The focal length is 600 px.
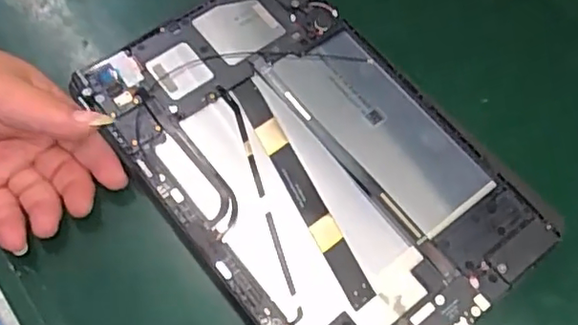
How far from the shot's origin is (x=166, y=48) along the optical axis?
35.9 cm

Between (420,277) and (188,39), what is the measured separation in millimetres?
192

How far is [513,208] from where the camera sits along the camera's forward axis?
0.30 metres

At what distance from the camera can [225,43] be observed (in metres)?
0.36

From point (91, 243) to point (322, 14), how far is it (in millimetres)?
186

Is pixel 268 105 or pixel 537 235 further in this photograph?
pixel 268 105

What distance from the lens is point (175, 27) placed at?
36.2cm

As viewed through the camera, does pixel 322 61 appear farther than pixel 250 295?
Yes

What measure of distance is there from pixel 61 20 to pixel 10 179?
19.8 centimetres

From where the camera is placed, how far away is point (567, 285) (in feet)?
1.02

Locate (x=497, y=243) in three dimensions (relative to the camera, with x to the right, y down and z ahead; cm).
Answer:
(10.7, 4.1, 29.6)

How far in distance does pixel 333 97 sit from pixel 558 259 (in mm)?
155

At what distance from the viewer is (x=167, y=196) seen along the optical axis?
31.6cm

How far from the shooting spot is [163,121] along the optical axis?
33.4 cm

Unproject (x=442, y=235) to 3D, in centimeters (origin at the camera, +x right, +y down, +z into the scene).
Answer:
(8.0, 3.8, 30.1)

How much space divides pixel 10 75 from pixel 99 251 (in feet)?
0.33

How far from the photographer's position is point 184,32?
0.36 meters

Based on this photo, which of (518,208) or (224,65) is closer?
(518,208)

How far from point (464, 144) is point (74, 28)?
12.93 inches

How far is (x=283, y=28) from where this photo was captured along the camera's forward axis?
35.8 cm

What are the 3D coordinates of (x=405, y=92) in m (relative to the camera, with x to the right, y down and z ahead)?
(0.067, -0.040, 0.337)
